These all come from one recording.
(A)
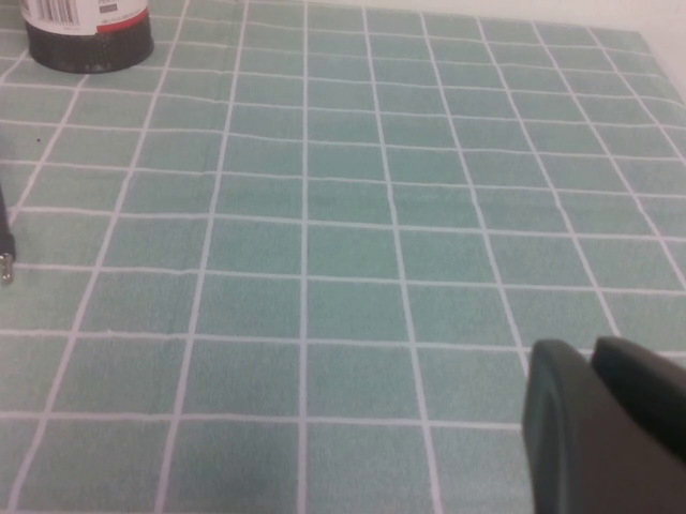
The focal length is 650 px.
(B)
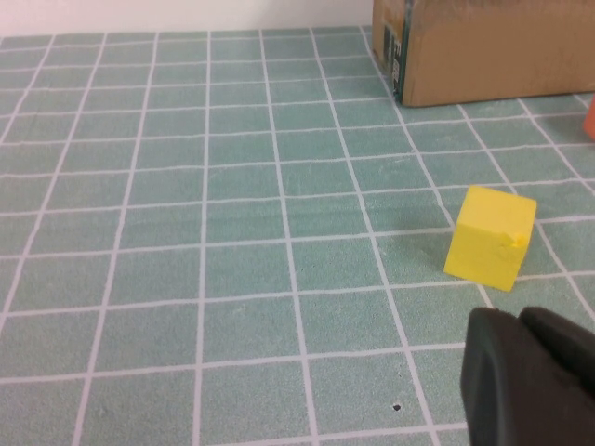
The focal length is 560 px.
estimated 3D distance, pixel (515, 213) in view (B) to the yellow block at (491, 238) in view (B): 2.0 centimeters
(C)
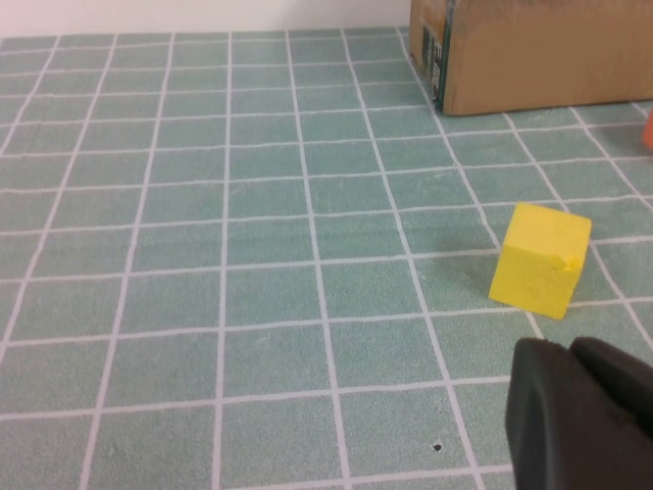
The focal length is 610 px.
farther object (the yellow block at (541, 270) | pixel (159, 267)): pixel (159, 267)
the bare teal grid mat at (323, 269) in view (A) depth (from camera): 32.2 centimeters
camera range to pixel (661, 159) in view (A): 42.6 centimeters
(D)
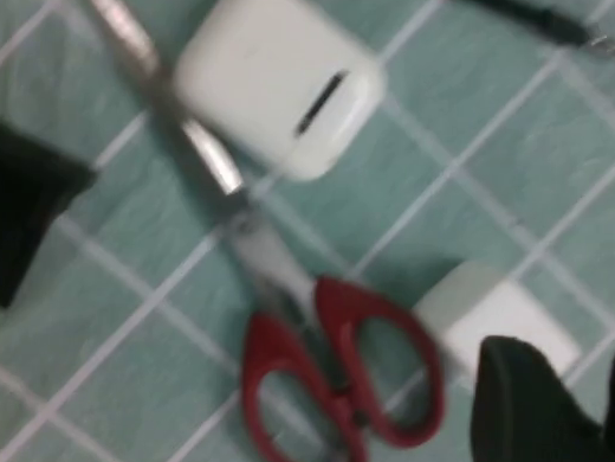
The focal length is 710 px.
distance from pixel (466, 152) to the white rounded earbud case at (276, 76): 6.4 centimeters
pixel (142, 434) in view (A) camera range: 24.7 centimeters
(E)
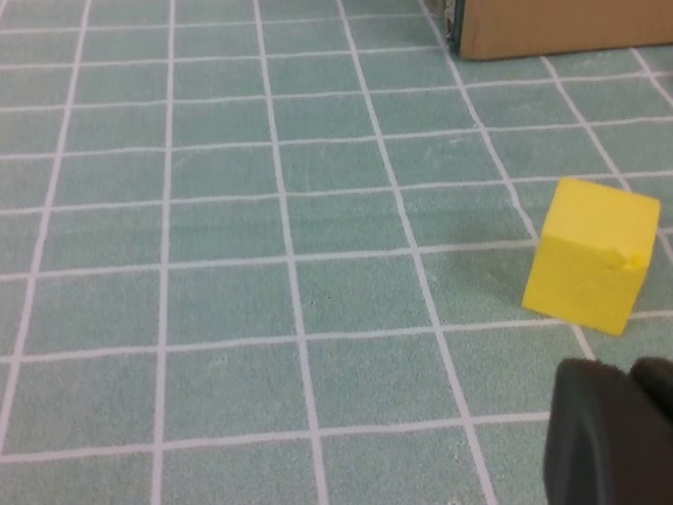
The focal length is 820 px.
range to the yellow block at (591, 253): 27.7 centimeters
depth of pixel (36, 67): 42.5 centimeters
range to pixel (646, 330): 29.7 centimeters
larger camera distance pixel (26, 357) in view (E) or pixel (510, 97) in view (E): pixel (510, 97) in view (E)
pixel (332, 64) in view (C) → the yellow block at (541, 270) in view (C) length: 28.7 centimeters
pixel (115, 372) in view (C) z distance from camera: 27.2 centimeters
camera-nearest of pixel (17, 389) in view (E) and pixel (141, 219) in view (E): pixel (17, 389) in view (E)
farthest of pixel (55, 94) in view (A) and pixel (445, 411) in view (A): pixel (55, 94) in view (A)
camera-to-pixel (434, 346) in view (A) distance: 29.1 centimeters
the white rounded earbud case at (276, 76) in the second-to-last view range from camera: 19.3 centimeters
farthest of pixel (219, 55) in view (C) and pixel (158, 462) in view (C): pixel (219, 55) in view (C)
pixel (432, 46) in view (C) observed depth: 44.1 centimeters
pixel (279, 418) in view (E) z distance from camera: 26.5 centimeters
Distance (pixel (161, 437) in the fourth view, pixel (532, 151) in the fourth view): 14.3 centimeters
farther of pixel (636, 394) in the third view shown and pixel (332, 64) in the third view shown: pixel (332, 64) in the third view shown
